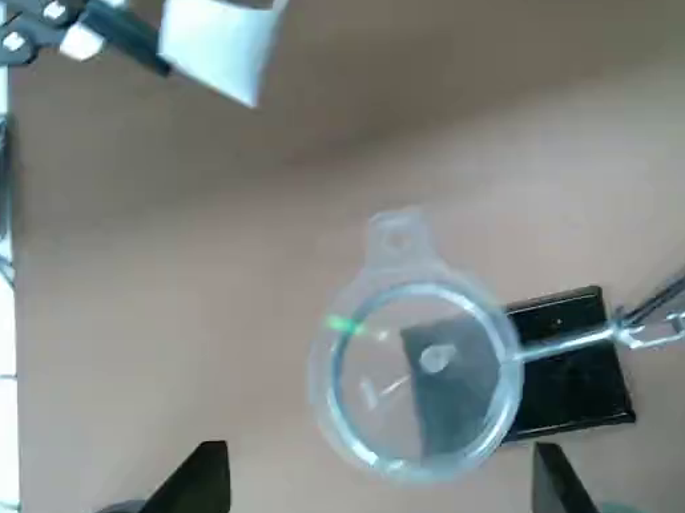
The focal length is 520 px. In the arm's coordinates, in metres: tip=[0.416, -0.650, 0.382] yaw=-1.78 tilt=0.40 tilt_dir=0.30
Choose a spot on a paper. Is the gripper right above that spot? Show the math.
Paper: pixel (217, 40)
Where the gripper would land: (426, 437)
Error right in the image ≈ -0.146 m
Error up in the image ≈ 0.244 m
Image right, in the arm's axes = (cos(yaw), sin(yaw)) = (cos(-1.78), sin(-1.78)) = (-0.208, -0.978)
Image up, in the arm's axes = (-sin(yaw), cos(yaw)) = (0.978, -0.208)
Move = error right × image right + error up × image up = -0.146 × (-0.208, -0.978) + 0.244 × (0.978, -0.208) = (0.269, 0.092) m
Goal = tip + move = (0.416, -0.650) + (0.269, 0.092) = (0.685, -0.558) m
Length of the move = √(0.269² + 0.092²) = 0.284 m
Lined up (within 0.02 m)? 0.284 ≥ 0.02, so no
